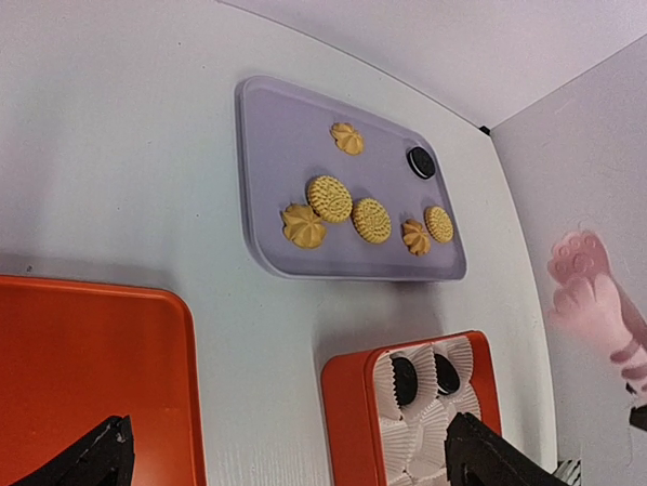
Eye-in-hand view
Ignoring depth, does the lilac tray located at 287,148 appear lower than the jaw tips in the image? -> no
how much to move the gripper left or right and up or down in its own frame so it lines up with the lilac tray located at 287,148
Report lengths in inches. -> 0.2 in to the left, 1.2 in up
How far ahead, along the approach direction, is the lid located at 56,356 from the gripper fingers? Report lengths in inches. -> 3.4 in
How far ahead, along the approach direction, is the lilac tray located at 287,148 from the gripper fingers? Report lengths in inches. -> 11.9 in
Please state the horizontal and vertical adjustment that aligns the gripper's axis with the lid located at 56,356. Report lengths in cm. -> 14.7 cm to the left, 5.4 cm down
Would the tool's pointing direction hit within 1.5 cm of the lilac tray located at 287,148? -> no
